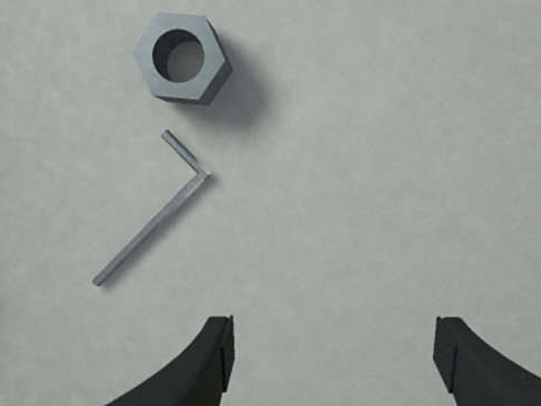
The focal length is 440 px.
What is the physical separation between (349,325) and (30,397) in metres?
0.18

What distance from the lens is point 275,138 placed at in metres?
0.23

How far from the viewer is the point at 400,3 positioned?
0.22 metres

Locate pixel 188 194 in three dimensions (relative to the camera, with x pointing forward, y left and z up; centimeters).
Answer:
(23.4, 4.2, 0.4)

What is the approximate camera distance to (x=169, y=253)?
0.24 meters

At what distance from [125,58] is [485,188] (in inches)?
7.75

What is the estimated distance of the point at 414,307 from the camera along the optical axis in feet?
0.75

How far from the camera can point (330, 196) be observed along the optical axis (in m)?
0.23

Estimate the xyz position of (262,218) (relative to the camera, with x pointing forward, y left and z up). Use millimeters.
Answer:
(234, 4, -8)

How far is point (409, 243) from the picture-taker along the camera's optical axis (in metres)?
0.23

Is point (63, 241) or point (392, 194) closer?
point (392, 194)

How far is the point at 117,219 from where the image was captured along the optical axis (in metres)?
0.24

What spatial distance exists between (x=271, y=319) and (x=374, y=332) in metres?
0.06

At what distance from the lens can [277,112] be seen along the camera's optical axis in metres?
0.23

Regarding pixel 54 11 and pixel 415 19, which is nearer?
pixel 415 19

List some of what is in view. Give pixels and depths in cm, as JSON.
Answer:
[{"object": "nut", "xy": [161, 49], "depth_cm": 22.2}, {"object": "hex key", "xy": [163, 212], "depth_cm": 23.5}]

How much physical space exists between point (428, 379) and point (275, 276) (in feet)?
0.32
